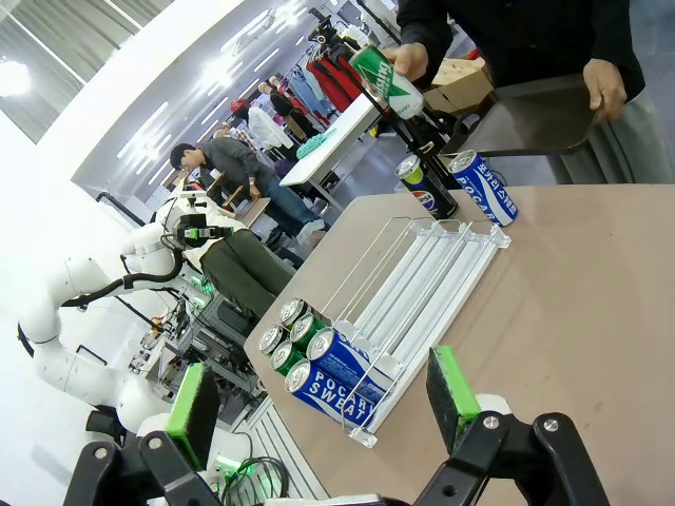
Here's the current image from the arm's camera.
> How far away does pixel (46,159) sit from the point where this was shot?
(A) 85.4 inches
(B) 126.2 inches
B
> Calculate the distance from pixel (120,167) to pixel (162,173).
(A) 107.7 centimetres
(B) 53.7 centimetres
B
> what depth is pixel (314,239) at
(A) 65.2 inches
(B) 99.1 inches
B
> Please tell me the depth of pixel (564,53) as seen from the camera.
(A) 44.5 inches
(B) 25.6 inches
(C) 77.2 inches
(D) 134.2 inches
B
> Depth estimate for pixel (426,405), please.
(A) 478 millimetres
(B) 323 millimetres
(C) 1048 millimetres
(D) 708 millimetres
A
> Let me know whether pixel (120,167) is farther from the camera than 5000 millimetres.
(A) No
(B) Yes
A
